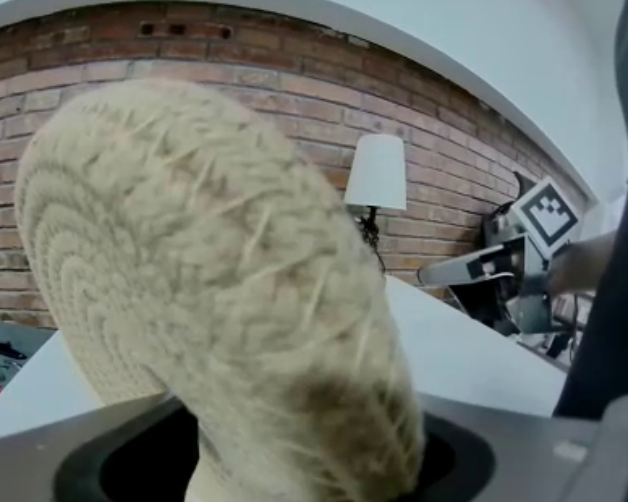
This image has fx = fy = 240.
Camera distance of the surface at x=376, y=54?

~64.9 cm

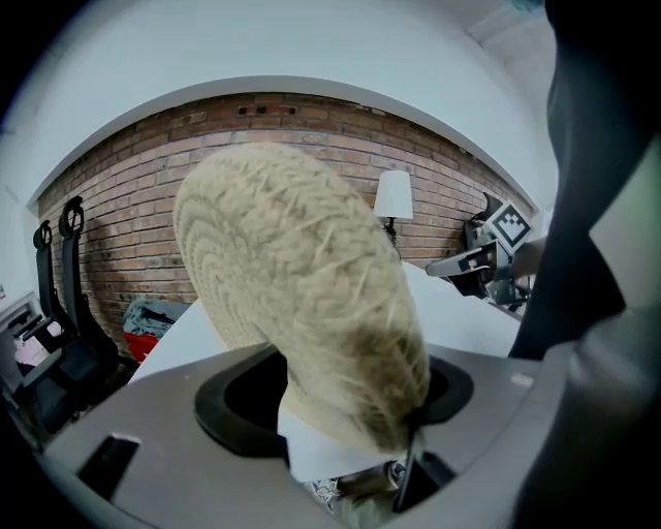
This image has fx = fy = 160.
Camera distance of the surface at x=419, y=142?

~60.7 cm

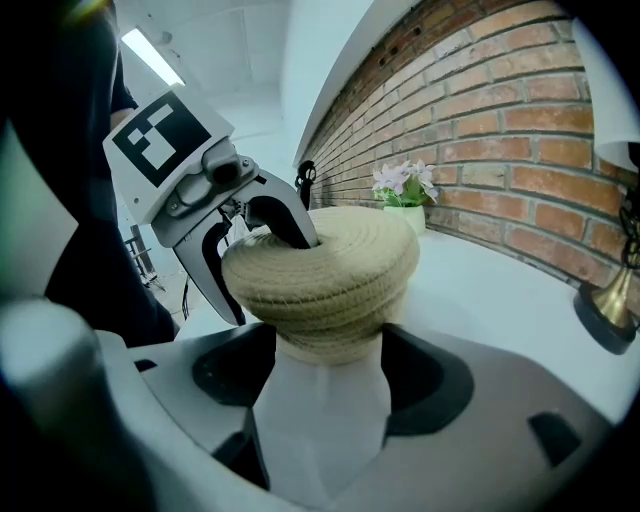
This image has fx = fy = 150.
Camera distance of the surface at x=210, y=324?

~18.6 cm

